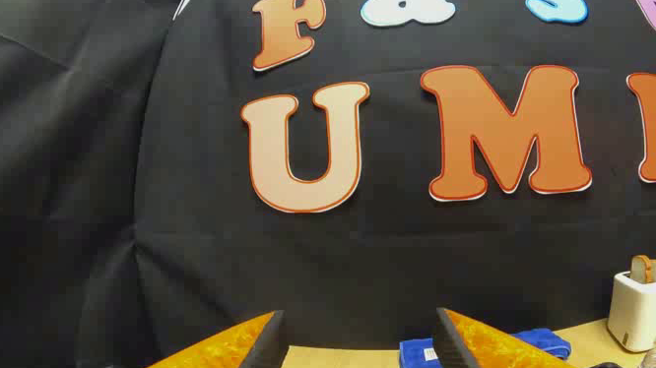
What is the true 3D distance from the blue cloth at (422,360) to the spot at pixel (359,86), in centimeters? Round it. Digits only.
Answer:
68
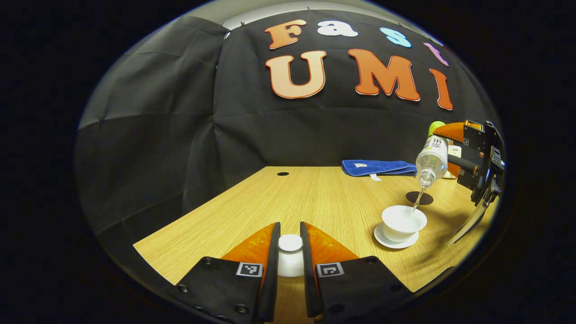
What is the true 3D distance from the teacup lid at (290,257) to the wooden table at (315,198), in centimeters? Round it. Digits only.
Answer:
33
